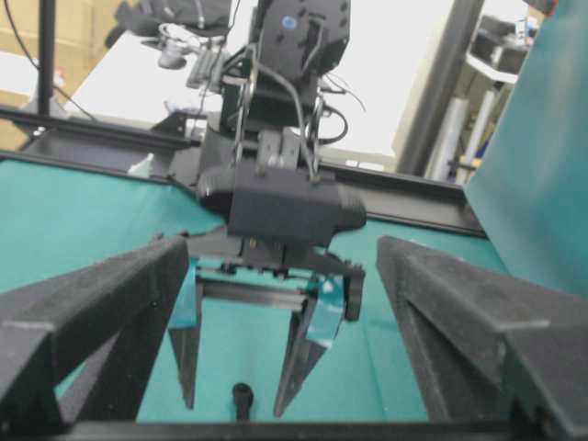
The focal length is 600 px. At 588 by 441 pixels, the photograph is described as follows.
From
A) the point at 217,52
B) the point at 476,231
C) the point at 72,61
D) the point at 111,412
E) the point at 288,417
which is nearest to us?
the point at 111,412

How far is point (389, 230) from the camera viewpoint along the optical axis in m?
0.84

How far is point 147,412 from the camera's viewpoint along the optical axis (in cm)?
45.8

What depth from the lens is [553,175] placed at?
74.0 cm

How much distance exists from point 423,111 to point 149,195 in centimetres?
236.0

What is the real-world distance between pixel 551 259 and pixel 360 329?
26.2cm

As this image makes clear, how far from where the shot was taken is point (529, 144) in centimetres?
82.1

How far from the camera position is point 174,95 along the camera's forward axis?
4.733ft

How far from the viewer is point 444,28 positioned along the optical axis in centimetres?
274.9

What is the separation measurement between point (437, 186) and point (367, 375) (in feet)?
1.70

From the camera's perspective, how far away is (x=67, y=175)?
30.85 inches

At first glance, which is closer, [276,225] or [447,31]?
[276,225]

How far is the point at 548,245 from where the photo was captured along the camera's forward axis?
2.355ft

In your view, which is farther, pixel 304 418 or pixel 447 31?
pixel 447 31

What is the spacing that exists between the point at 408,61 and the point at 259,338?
2530mm

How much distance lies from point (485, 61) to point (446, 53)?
10.47 inches

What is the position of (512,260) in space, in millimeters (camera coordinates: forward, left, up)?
(792, -295, -42)

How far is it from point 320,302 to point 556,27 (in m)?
0.70

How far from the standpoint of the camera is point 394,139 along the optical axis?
3.09m

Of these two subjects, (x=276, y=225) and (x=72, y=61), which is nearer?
(x=276, y=225)

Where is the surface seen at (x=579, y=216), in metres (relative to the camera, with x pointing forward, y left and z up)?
(0.669, -0.325, 0.014)

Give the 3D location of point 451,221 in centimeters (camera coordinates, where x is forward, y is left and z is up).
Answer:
(91.1, -24.6, 1.0)

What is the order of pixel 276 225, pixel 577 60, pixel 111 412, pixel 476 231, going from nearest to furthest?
pixel 111 412 → pixel 276 225 → pixel 577 60 → pixel 476 231
